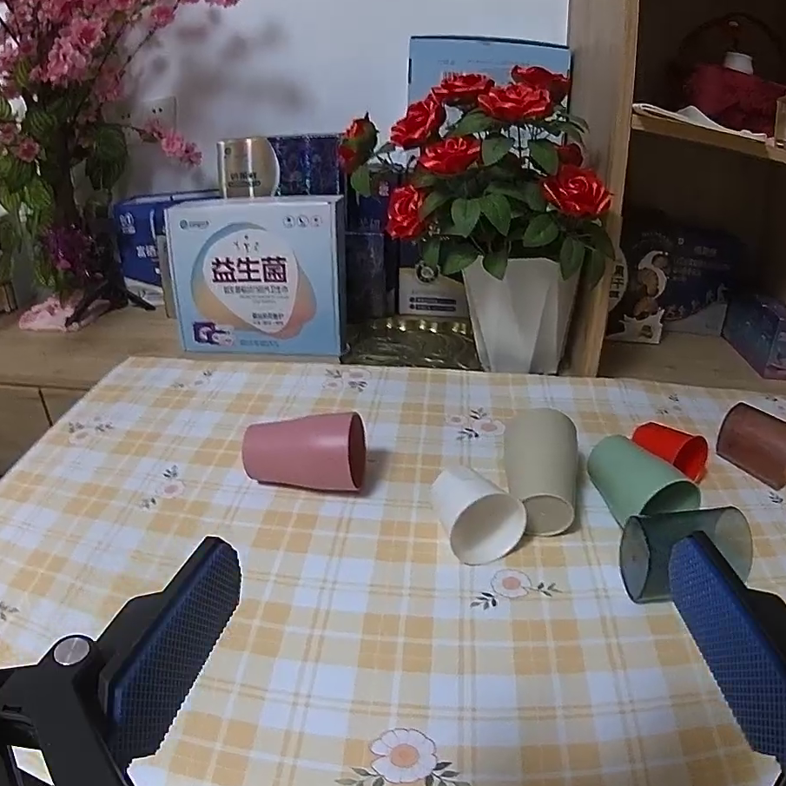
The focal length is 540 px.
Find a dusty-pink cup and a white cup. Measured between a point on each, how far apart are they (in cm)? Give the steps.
Dusty-pink cup: at (317, 452), depth ≈ 44.7 cm
White cup: at (486, 522), depth ≈ 41.0 cm
Gap across the image ≈ 15.1 cm
Depth gap = 44.7 - 41.0 = 3.7 cm
Straight-line distance = sqrt(gap across the image^2 + depth gap^2) = sqrt(15.1^2 + 3.7^2) = 15.5 cm
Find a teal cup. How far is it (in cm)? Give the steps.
Location: (636, 483)
Edge pixels: (618, 523), (658, 457)
Size in pixels = sqrt((658 - 618)^2 + (523 - 457)^2) = 77 px
Actual size ≈ 6.5 cm
Depth = focal length * actual size / size in pixels = 540 * 6.5 / 77 = 45.6 cm
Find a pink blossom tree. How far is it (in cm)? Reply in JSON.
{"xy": [105, 9], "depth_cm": 56.4}
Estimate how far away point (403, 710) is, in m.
0.290
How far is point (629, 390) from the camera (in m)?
0.695
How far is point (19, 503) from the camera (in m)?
0.403
